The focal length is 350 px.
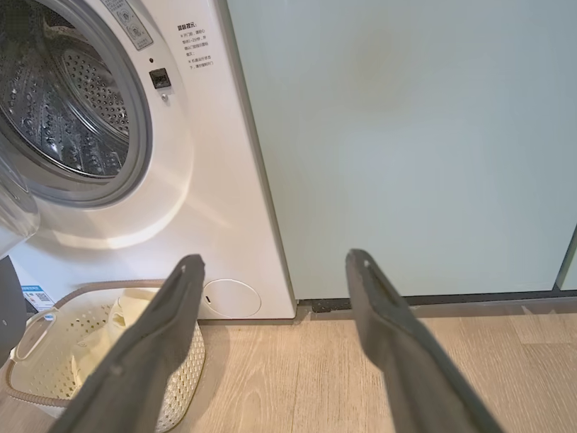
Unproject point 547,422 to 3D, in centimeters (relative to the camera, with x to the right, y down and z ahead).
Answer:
(36.4, 28.9, 48.0)

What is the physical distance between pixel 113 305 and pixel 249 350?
0.260 m

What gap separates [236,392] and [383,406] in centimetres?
23.7

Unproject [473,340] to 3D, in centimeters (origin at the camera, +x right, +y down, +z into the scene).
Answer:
(32.1, 21.5, 60.5)

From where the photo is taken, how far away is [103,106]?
0.579 m

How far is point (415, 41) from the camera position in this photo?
363mm

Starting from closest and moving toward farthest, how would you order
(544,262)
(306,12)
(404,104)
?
(306,12) → (404,104) → (544,262)

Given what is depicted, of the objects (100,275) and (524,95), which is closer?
(524,95)

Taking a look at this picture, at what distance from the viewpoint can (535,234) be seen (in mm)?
494

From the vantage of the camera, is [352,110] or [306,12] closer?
[306,12]

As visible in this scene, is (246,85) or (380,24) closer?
(380,24)

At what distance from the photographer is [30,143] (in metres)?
0.572

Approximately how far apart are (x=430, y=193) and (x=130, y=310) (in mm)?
515

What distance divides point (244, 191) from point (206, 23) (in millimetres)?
214

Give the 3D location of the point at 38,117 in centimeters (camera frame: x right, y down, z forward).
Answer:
(-44.0, -17.3, 58.4)

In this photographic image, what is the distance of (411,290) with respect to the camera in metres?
0.583

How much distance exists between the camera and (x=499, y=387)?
0.532 meters

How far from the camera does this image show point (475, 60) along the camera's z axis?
0.370 metres

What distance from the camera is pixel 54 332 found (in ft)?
1.989

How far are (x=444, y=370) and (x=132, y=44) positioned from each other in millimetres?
462

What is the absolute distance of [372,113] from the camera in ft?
1.351

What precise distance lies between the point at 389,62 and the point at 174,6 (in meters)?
0.236

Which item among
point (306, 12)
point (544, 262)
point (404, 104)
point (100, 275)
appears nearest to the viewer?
point (306, 12)
